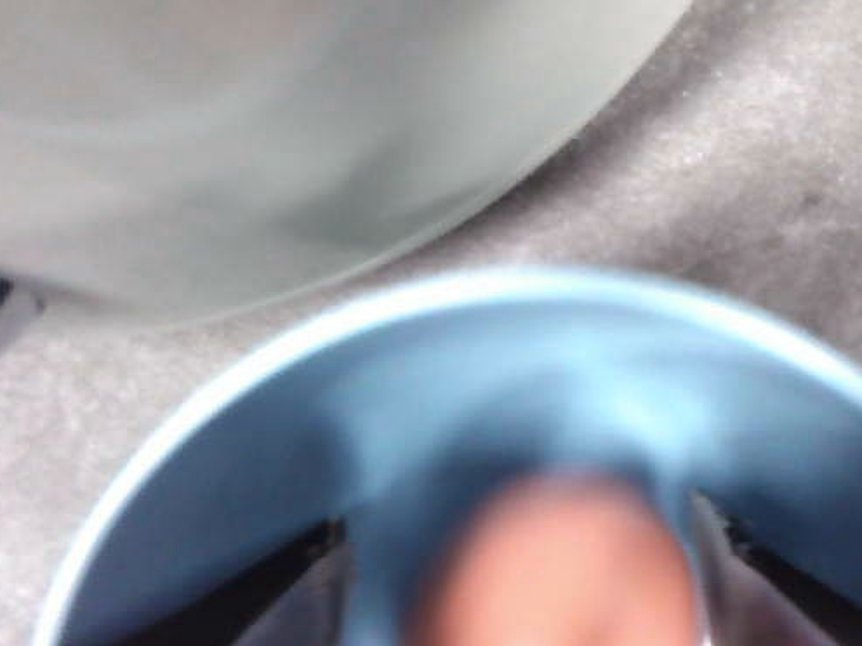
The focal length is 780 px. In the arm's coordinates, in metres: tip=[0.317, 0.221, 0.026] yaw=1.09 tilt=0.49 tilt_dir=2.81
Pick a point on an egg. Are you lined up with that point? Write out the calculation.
Egg: at (543, 639)
Going straight down, the gripper lands at: (529, 537)
Offset right in the image ≈ 0.003 m
Offset up in the image ≈ -0.013 m
Image right, in the arm's axes = (cos(yaw), sin(yaw)) = (cos(1.09), sin(1.09)) = (0.462, 0.887)
Image up, in the arm's axes = (-sin(yaw), cos(yaw)) = (-0.887, 0.462)
Move = offset right × image right + offset up × image up = 0.003 × (0.462, 0.887) + (-0.013) × (-0.887, 0.462) = (0.013, -0.003) m
Target = tip + move = (0.317, 0.221) + (0.013, -0.003) = (0.330, 0.218) m
Distance to move = √(0.013² + (-0.003)²) = 0.013 m
Lined up (within 0.02 m)? 0.013 < 0.02, so yes
